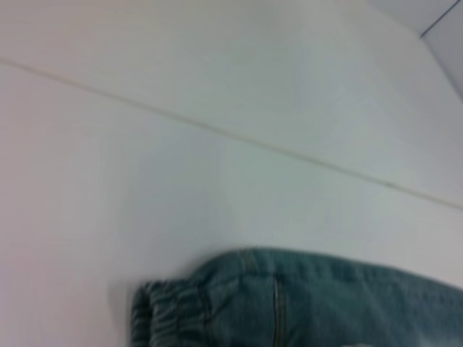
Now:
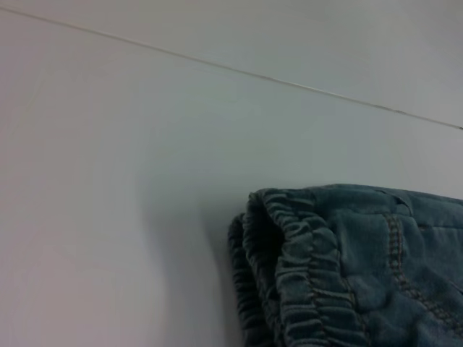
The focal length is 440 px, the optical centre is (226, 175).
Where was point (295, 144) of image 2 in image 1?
[221, 187]
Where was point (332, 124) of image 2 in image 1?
[262, 166]
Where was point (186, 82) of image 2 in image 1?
[119, 117]
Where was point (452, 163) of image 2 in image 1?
[372, 209]
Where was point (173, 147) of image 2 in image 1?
[94, 189]
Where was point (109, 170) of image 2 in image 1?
[21, 215]
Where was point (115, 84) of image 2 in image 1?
[43, 118]
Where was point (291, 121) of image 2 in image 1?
[221, 162]
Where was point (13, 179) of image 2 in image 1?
out of view
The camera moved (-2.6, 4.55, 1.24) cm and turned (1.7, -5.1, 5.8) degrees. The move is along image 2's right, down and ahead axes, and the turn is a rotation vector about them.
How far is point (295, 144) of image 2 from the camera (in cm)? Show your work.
Same point in image 1: (221, 187)
Lens distortion: small
Corrected for the turn = (221, 187) rotated by (-1.7, 5.1, -5.8) degrees = (262, 199)
Shift in y = 199 - 144 = 55 px
Pixels from centre = 199 - 175 = 24 px
Depth = (focal length × move down - pixels from centre × move ahead) / shift = (440 × 4.55 - 24 × 1.24) / 55 = (2002 - 29.76) / 55 = 1972.24 / 55 = 35.9 cm
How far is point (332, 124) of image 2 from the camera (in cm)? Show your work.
Same point in image 1: (262, 166)
Lens distortion: small
Corrected for the turn = (262, 166) rotated by (-1.7, 5.1, -5.8) degrees = (301, 173)
Shift in y = 173 - 124 = 49 px
Pixels from centre = 173 - 175 = -2 px
Depth = (focal length × move down - pixels from centre × move ahead) / shift = (440 × 4.55 - (-2) × 1.24) / 49 = (2002 - (-2.48)) / 49 = 2004.48 / 49 = 40.9 cm
